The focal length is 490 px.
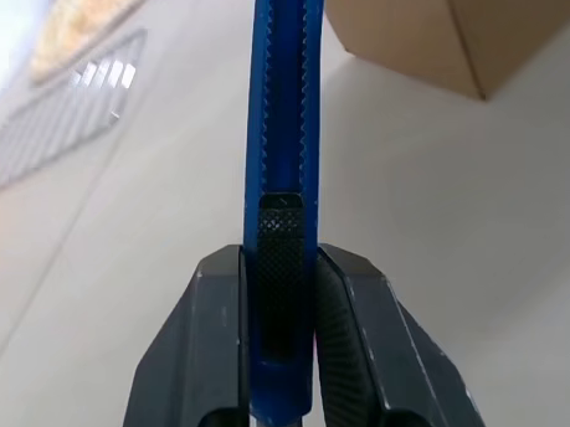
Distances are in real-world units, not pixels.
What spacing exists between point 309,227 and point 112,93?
1.437 feet

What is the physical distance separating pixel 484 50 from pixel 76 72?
1.816 ft

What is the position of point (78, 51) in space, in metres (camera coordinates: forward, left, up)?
(0.612, 0.264, 0.208)

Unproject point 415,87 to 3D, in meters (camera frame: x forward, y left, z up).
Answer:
(0.228, -0.059, 0.057)

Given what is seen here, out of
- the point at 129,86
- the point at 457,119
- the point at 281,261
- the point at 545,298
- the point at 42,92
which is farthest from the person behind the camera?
the point at 42,92

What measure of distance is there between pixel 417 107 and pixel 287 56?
5.30 inches

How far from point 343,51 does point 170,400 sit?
0.255m

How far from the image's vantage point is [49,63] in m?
0.635

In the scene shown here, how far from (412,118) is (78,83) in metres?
0.476

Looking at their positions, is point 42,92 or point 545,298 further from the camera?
point 42,92

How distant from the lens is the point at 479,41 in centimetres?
18.1

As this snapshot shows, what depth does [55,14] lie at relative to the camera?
651mm

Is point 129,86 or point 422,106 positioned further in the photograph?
point 129,86

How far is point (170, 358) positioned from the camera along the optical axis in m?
0.064

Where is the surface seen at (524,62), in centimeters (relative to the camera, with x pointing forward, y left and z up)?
(19.4, -9.1, 5.7)

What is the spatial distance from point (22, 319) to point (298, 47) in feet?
0.900

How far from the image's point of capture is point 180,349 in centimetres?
6.5

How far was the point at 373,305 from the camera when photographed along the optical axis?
0.072 meters

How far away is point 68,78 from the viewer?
2.013 feet

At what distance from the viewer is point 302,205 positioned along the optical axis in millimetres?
90

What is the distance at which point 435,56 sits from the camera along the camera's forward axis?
202mm

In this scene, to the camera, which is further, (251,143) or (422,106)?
(422,106)

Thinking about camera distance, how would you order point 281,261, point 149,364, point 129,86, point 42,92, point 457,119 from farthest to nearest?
1. point 42,92
2. point 129,86
3. point 457,119
4. point 281,261
5. point 149,364
